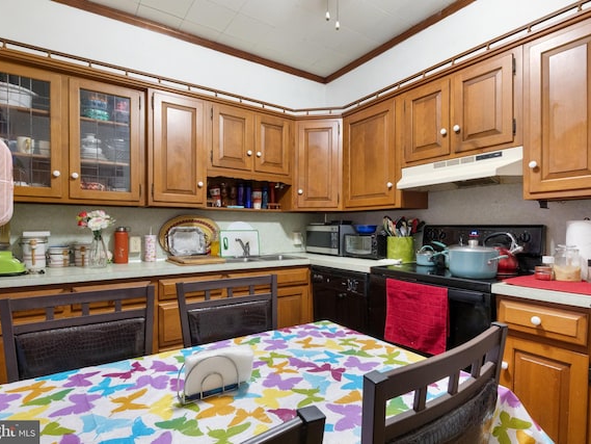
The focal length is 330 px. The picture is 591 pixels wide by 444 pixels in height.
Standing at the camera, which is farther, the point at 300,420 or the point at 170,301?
the point at 170,301

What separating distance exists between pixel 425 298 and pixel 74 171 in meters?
2.36

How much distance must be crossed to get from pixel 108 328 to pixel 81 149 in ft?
5.36

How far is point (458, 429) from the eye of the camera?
548 millimetres

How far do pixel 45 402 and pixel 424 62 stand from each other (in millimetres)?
3021

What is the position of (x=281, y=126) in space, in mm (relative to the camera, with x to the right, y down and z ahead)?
(-121, -871, 3008)

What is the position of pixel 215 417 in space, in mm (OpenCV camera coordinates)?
(-167, 408, 692)

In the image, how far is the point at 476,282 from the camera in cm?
168

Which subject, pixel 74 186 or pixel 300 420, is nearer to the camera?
pixel 300 420

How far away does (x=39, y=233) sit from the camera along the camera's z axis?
86.5 inches

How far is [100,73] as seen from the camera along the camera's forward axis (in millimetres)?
2238

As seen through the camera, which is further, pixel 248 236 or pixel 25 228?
pixel 248 236

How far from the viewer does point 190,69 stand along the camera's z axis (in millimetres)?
2861

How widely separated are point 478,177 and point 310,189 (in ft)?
4.87

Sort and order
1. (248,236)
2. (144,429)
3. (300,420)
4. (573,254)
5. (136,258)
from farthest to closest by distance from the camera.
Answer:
(248,236) → (136,258) → (573,254) → (144,429) → (300,420)

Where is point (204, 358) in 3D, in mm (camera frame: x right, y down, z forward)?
(-209, 312, 759)

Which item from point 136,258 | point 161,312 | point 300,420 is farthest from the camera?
point 136,258

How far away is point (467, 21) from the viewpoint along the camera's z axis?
7.75 feet

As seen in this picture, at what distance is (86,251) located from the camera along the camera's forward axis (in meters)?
2.39

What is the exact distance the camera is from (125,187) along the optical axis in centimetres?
241

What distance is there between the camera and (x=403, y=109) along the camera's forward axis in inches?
96.2

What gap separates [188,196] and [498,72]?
7.32 ft

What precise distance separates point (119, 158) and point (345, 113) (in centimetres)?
188
